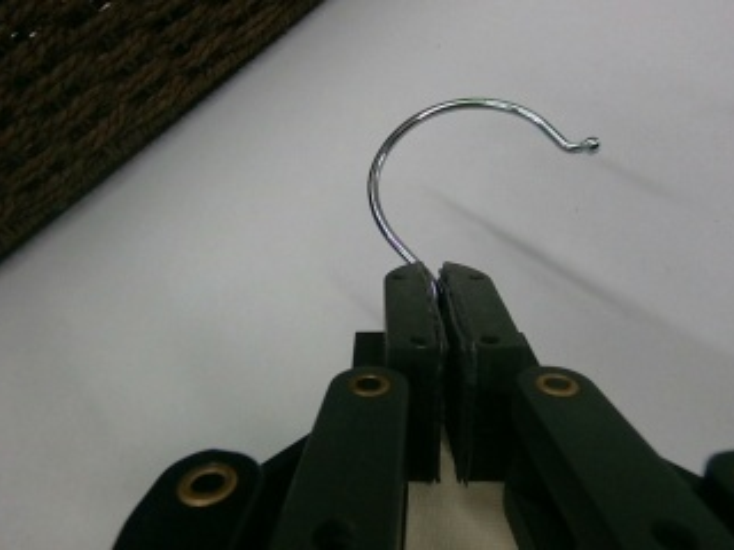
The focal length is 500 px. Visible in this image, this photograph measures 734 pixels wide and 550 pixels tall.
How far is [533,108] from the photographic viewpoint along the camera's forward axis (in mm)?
173

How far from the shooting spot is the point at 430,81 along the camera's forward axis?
0.194 meters

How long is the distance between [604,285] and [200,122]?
0.582ft

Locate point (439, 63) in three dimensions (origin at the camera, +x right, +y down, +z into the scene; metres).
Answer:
(0.029, -0.085, 0.198)

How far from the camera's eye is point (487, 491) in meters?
0.116

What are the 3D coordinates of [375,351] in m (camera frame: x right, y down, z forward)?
(0.002, 0.014, 0.089)

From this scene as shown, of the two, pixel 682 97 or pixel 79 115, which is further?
pixel 79 115

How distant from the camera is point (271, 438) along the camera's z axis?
0.143 metres

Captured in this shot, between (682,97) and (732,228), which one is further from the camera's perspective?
(682,97)

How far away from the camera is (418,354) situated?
7.9cm

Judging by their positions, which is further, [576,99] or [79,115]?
[79,115]

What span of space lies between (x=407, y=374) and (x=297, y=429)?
0.072m

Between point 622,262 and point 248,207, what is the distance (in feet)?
0.424

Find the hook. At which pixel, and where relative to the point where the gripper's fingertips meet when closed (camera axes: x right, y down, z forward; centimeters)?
[457,104], offset (2.0, -7.0, 7.2)

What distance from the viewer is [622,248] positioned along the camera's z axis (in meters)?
0.139

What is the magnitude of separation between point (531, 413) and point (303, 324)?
101 mm

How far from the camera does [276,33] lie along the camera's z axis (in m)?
0.228

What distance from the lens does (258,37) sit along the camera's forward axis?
0.224m
